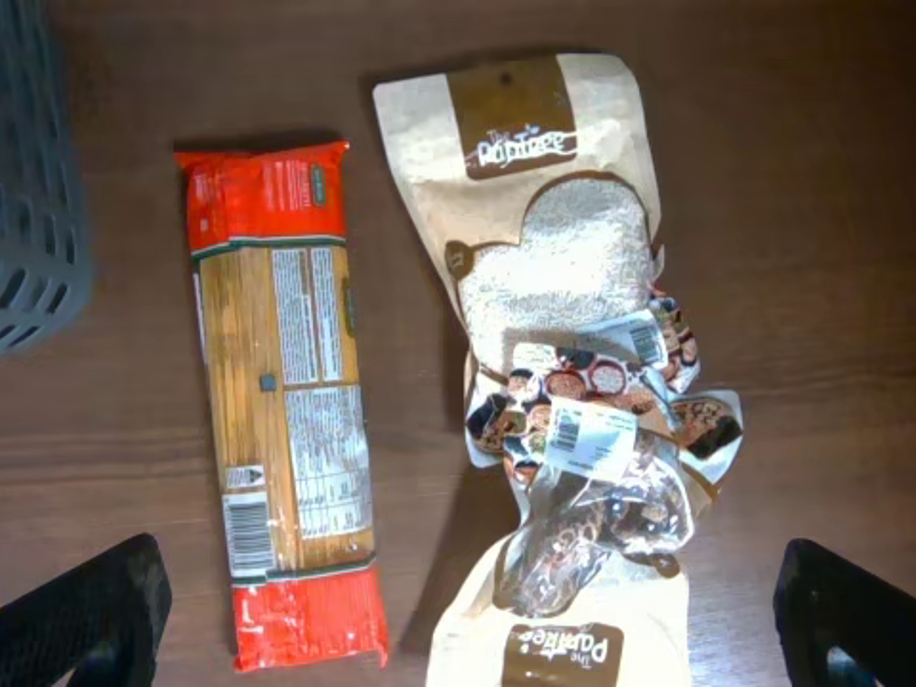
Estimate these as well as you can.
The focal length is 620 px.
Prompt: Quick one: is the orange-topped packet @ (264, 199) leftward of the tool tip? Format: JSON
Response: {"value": true}

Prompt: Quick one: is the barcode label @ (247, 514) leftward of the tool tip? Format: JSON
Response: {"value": true}

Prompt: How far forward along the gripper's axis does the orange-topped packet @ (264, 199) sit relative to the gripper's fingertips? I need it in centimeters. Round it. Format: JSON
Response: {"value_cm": 27}

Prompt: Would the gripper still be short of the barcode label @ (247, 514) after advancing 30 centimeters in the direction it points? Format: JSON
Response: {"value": false}

